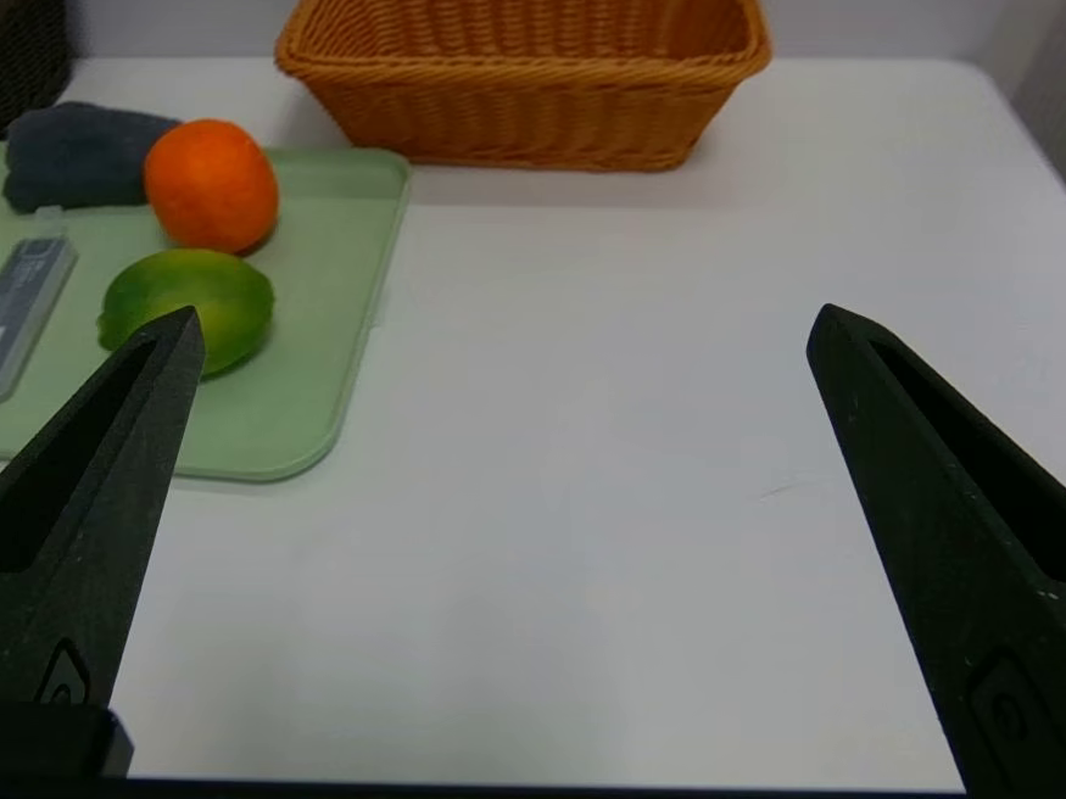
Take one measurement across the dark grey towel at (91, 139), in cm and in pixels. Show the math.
True size ≈ 6.4 cm
Edges: (91, 104), (91, 206)
Apparent size = 206 - 104 = 102 px
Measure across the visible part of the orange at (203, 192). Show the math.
True size ≈ 6.9 cm
Edges: (156, 216), (267, 161)
Apparent size = sqrt((267 - 156)^2 + (216 - 161)^2) = 124 px
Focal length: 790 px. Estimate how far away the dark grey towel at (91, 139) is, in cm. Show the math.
Depth = focal length * true size / apparent size = 790 * 6.4 / 102 = 49.6 cm
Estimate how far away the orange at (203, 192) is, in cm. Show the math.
Depth = focal length * true size / apparent size = 790 * 6.9 / 124 = 44.0 cm
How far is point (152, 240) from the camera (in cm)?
48.8
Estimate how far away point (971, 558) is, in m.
0.078
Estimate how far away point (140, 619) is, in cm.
32.2
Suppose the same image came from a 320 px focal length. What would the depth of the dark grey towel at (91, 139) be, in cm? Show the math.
Depth = focal length * true size / apparent size = 320 * 6.4 / 102 = 20.1 cm
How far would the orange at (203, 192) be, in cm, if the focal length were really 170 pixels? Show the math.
Depth = focal length * true size / apparent size = 170 * 6.9 / 124 = 9.5 cm
